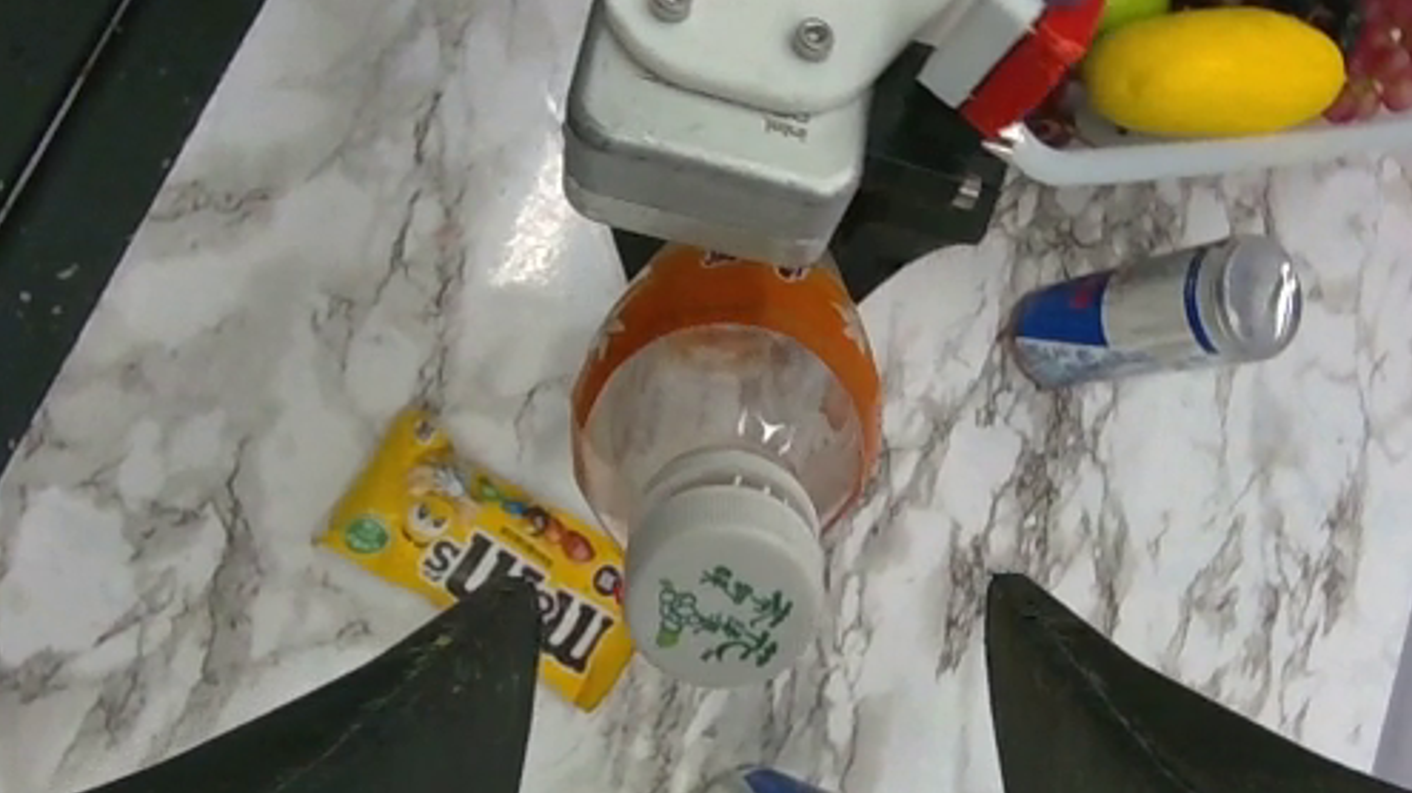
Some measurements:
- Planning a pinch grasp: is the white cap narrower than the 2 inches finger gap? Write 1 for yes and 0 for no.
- 1
